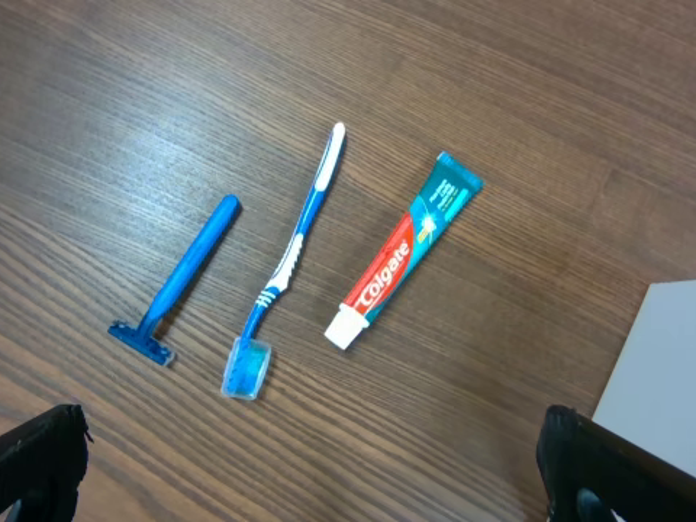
Query: From the camera's own point of view, is the blue handle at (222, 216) toward its right or left?
Result: left
Query: Which side of the blue handle, left or right from the camera's view, is farther from the toothpaste tube for a hand to reach in?
Result: left
